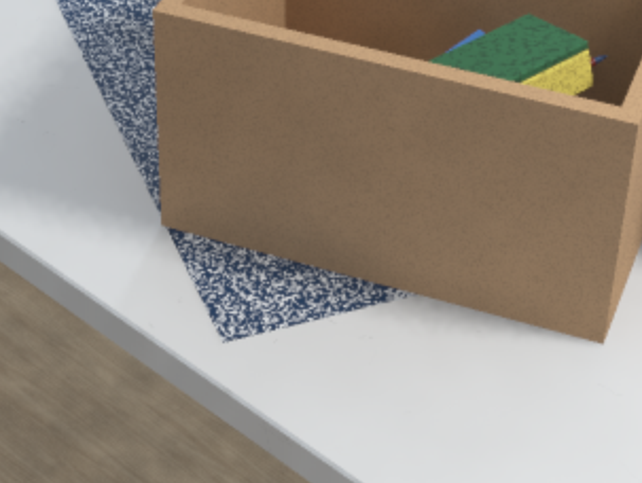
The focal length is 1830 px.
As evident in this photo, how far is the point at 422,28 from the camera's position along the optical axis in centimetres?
127.0

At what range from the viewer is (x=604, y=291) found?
1.108 m

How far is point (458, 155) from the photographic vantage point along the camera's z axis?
3.559 ft

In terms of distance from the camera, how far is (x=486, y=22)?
4.093ft

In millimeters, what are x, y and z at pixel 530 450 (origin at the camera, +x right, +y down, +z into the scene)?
(122, 121, 1068)

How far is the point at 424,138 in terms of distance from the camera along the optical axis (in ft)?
3.564

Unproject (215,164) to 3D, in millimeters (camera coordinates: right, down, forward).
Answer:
(-67, -49, 1161)

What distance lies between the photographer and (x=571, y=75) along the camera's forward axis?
1126 millimetres

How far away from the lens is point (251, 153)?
3.753 feet

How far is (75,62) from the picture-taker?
135.3 cm

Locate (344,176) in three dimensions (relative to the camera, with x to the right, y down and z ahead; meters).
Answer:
(0.014, -0.040, 1.128)

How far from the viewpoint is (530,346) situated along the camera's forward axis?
1.133 m
